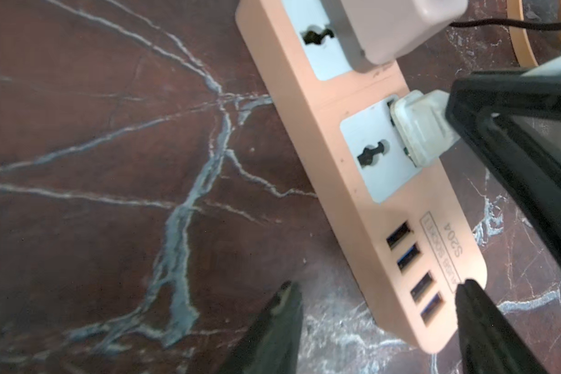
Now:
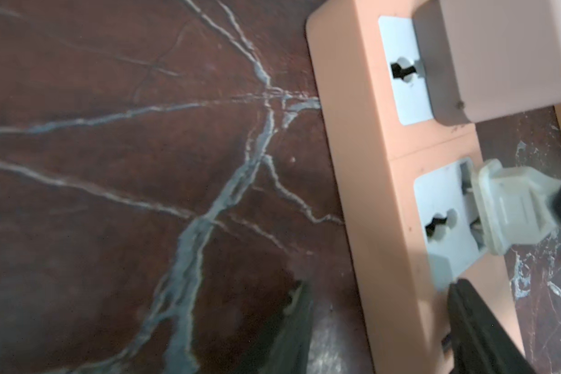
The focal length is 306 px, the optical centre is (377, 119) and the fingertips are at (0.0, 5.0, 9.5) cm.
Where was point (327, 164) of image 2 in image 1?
[286, 148]
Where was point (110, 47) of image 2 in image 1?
[84, 88]
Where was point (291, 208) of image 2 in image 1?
[256, 188]
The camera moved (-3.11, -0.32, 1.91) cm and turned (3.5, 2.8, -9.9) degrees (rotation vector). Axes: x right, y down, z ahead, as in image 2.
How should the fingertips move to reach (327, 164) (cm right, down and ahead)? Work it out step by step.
Match in image 1: (286, 148)
Lens distortion: small
Without the rotation = (286, 148) rotated by (-3.5, -2.8, 9.9) degrees = (264, 150)
Parallax in x = 264 − 327 = -63 px
Pixels from centre = 264 − 377 = -113 px
Depth = (focal length × move right − pixels from centre × move ahead) / parallax = (306 × (-3.11) − (-113) × 1.91) / (-63) = (-951.66 − (-215.83)) / (-63) = -735.83 / (-63) = 11.7 cm
Right of the camera = (x − centre x) × depth / focal length = (327 − 377) × 11.7 / 306 = -1.9 cm
Down from the camera = (y − centre y) × depth / focal length = (164 − 119) × 11.7 / 306 = 1.7 cm
From the fingertips = (right, down, depth) − fingertips = (-1.9, 1.7, 11.7) − (0.0, 5.0, 9.5) = (-1.9, -3.3, 2.2) cm
Between the fingers? no
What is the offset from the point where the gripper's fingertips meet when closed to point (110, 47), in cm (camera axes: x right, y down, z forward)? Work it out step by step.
Match in image 1: (84, 88)
Lens distortion: small
Without the rotation = (84, 88) rotated by (-3.5, -2.8, 9.9) degrees = (66, 53)
Parallax in x = 66 − 110 = -44 px
Pixels from centre = 66 − 377 = -311 px
Depth = (focal length × move right − pixels from centre × move ahead) / parallax = (306 × (-3.11) − (-311) × 1.91) / (-44) = (-951.66 − (-594.01)) / (-44) = -357.65 / (-44) = 8.1 cm
Right of the camera = (x − centre x) × depth / focal length = (110 − 377) × 8.1 / 306 = -7.1 cm
Down from the camera = (y − centre y) × depth / focal length = (47 − 119) × 8.1 / 306 = -1.9 cm
From the fingertips = (right, down, depth) − fingertips = (-7.1, -1.9, 8.1) − (0.0, 5.0, 9.5) = (-7.1, -6.9, -1.4) cm
Between the fingers? no
